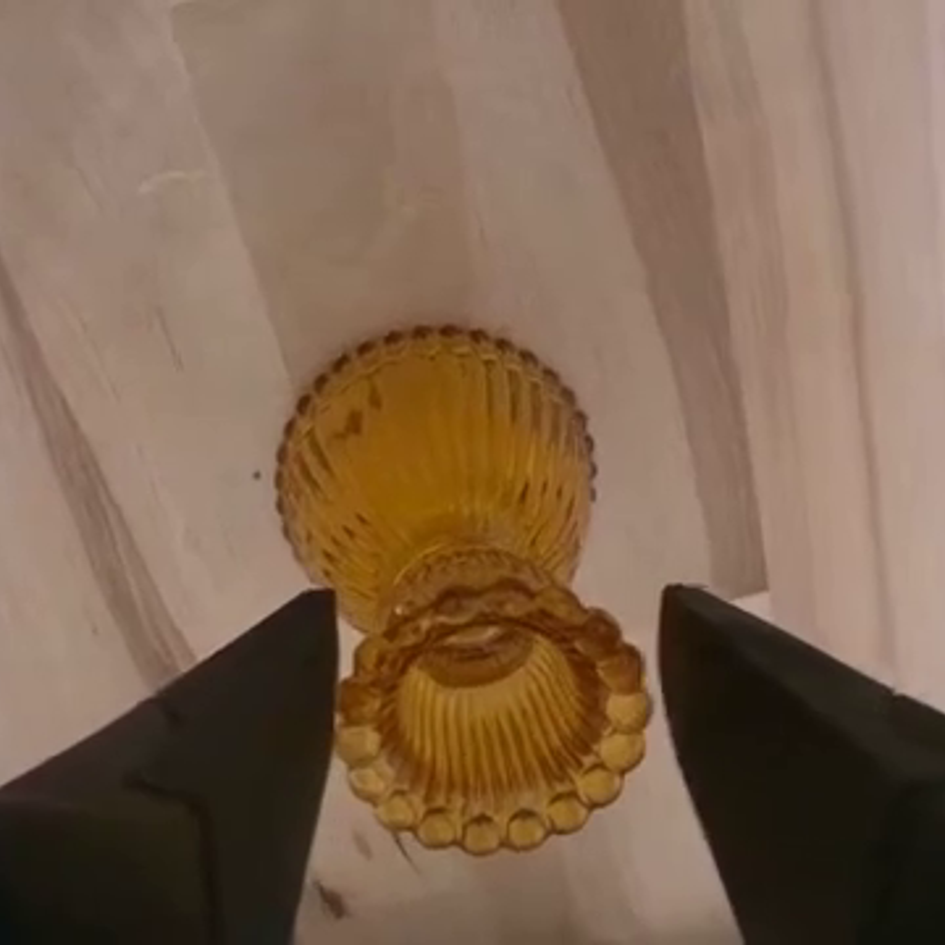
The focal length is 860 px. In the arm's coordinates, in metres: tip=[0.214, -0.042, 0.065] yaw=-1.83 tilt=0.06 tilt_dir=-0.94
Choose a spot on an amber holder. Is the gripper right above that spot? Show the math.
Amber holder: pixel (437, 471)
Going straight down, the gripper lands at: (505, 622)
Gap right in the picture ≈ -0.007 m
Gap up in the picture ≈ 0.005 m
Picture right, in the arm's axes = (cos(yaw), sin(yaw)) = (cos(-1.83), sin(-1.83)) = (-0.256, -0.967)
Picture up, in the arm's axes = (-sin(yaw), cos(yaw)) = (0.967, -0.256)
Move = gap right × picture right + gap up × picture up = -0.007 × (-0.256, -0.967) + 0.005 × (0.967, -0.256) = (0.007, 0.005) m
New position = tip + move = (0.214, -0.042) + (0.007, 0.005) = (0.221, -0.037) m
Length of the move = √(0.007² + 0.005²) = 0.009 m
Lined up (within 0.02 m)? 0.009 < 0.02, so yes
